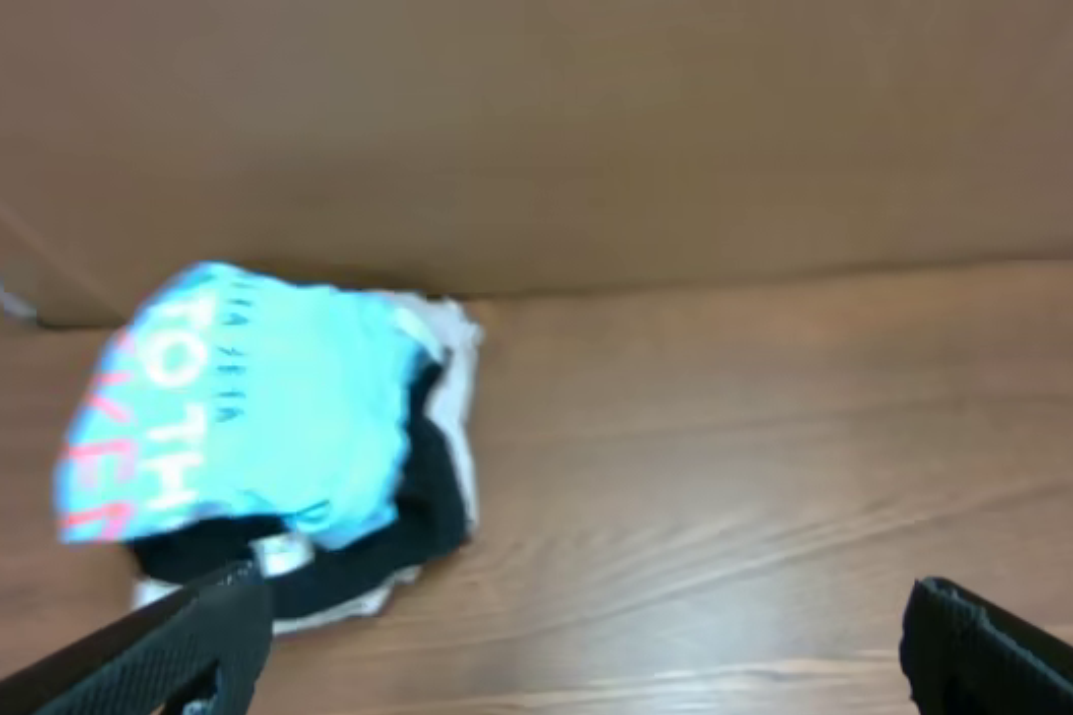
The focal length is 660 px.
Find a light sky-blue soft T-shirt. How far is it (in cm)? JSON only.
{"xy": [265, 407], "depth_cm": 41.3}
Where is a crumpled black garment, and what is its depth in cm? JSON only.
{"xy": [427, 506], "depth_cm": 46.6}
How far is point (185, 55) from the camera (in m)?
0.415
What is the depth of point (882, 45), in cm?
46.3
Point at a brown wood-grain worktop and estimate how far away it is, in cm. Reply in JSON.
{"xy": [856, 468], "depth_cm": 61.3}
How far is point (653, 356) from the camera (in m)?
0.667
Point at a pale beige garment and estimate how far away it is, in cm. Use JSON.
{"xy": [464, 356], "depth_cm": 59.6}
